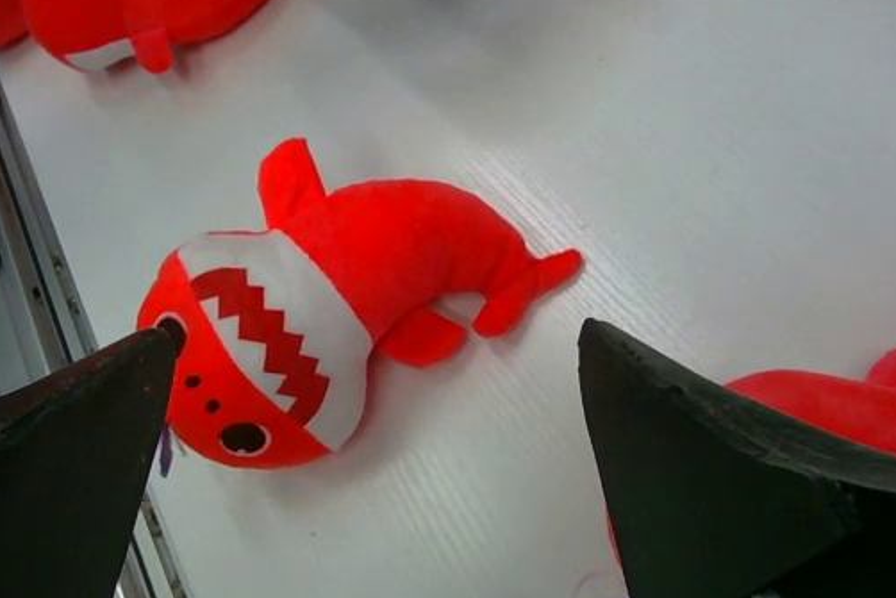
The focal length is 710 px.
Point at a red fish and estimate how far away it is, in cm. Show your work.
Pixel: (277, 315)
Opposite edges: (174, 428), (452, 188)
Apparent span = sqrt((452 - 174)^2 + (428 - 188)^2) = 367 px
Actual span ≈ 16.9 cm
Distance = focal length * actual span / apparent span = 710 * 16.9 / 367 = 32.7 cm
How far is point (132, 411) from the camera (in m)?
0.126
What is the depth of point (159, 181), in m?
0.502
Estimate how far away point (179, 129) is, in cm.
51.2
